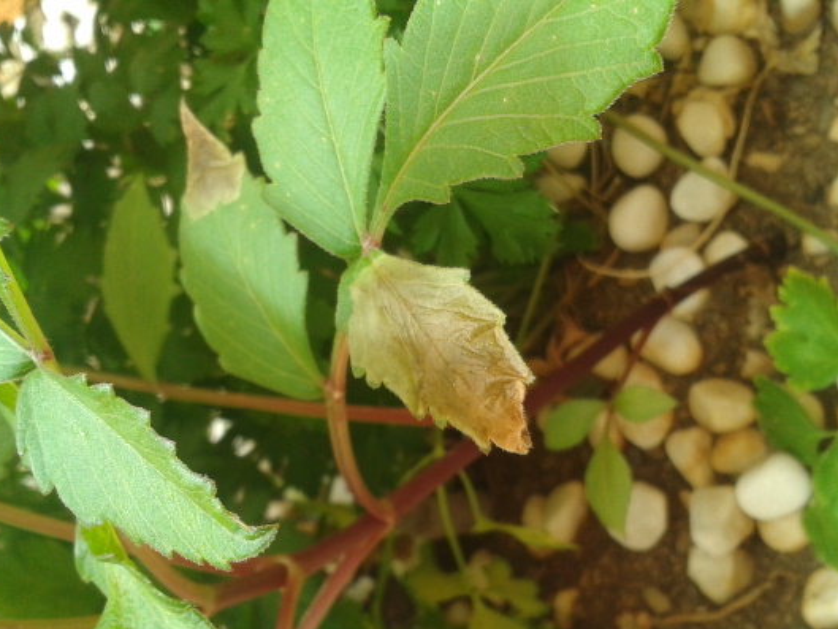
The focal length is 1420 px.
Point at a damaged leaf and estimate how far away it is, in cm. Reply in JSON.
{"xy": [439, 349], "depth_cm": 25.9}
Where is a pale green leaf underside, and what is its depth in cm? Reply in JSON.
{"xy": [124, 472], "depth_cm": 25.0}
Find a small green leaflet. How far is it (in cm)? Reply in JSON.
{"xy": [244, 274], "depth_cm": 33.8}
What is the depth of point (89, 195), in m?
0.39
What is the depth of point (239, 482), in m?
0.42
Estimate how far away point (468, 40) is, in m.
0.26
